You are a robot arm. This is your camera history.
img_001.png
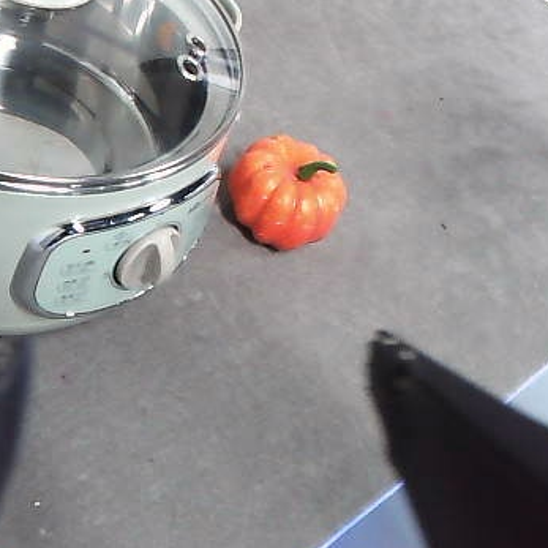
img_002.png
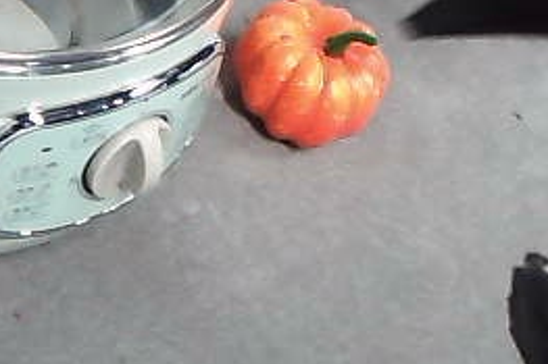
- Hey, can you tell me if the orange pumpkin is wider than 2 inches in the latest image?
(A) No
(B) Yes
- (B)
